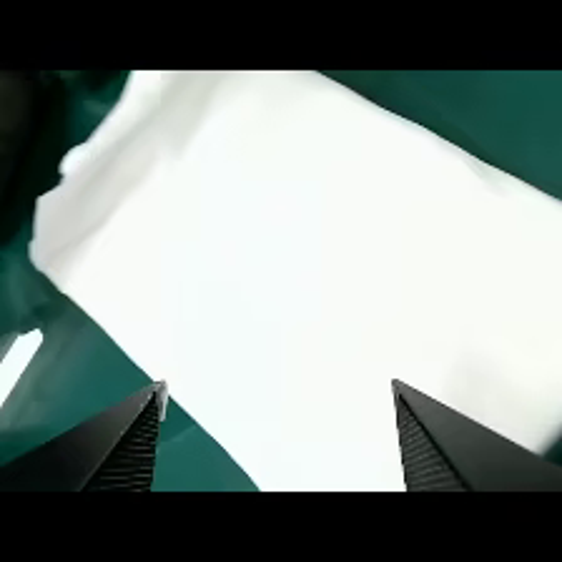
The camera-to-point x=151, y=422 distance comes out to 15.7cm.
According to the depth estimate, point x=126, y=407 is 14.6cm from the camera.
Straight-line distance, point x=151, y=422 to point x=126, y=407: 1.3cm.
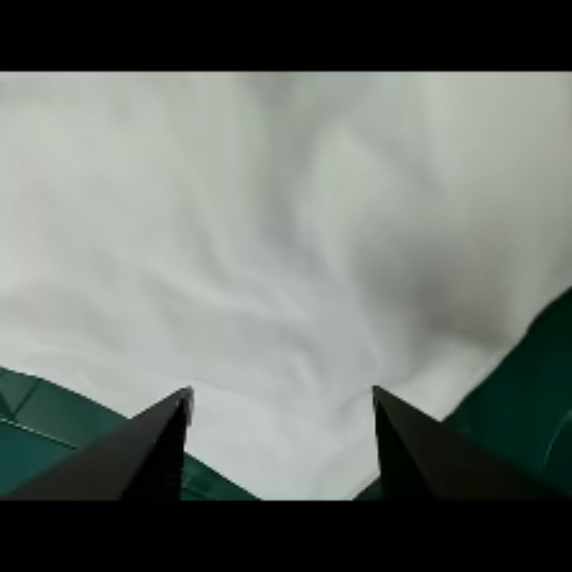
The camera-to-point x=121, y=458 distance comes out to 12.0cm.
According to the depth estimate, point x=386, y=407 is 15.9cm from the camera.
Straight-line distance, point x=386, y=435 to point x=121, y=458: 7.5cm.
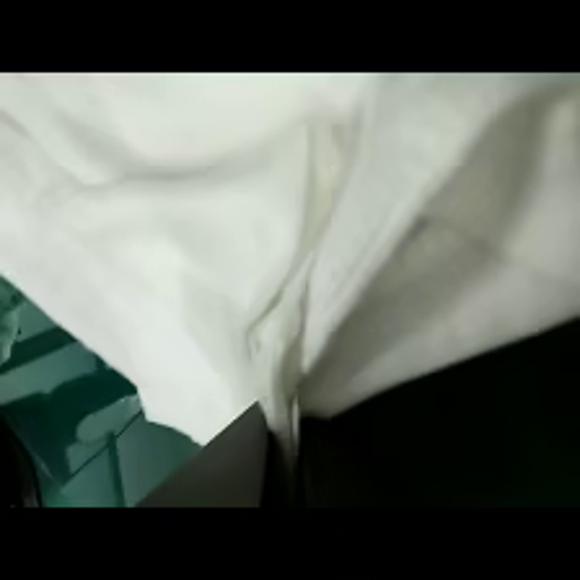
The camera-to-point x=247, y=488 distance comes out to 11.2cm.
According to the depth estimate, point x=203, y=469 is 11.8cm from the camera.
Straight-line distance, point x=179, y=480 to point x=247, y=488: 1.3cm.
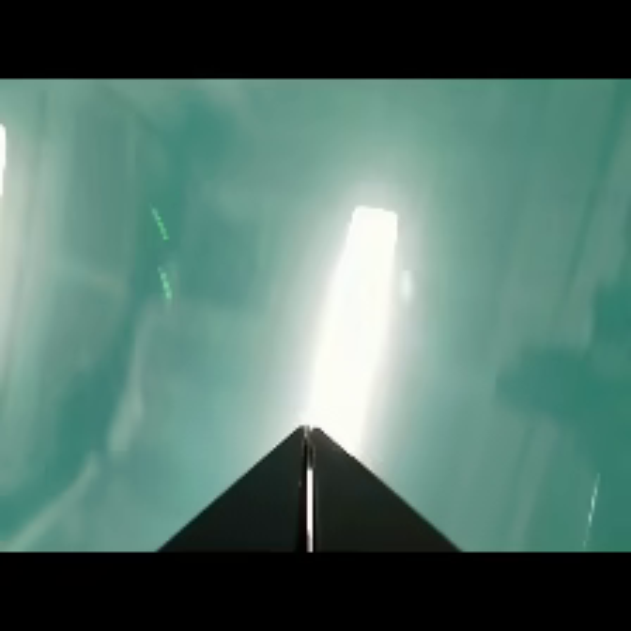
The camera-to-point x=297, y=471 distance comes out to 13.8cm.
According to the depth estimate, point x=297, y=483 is 13.2cm from the camera.
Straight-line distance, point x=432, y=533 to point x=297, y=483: 3.1cm.
